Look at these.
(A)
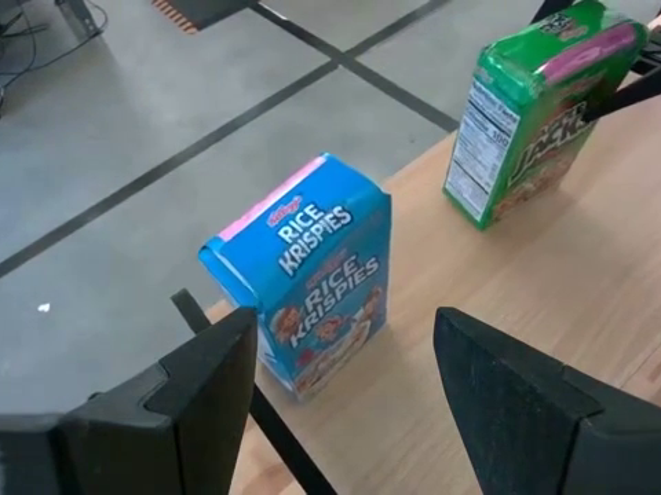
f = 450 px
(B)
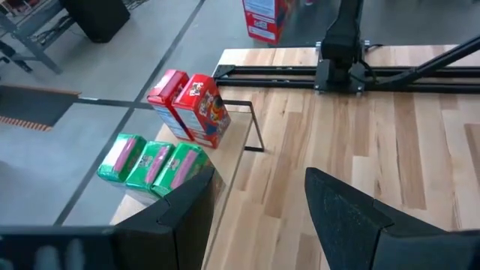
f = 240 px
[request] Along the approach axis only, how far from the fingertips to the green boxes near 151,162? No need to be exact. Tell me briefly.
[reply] I'd say 8 in.
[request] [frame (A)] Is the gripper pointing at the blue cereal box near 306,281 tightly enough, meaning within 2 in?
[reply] Yes
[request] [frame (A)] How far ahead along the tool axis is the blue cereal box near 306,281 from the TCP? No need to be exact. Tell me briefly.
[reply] That'd be 2 in.
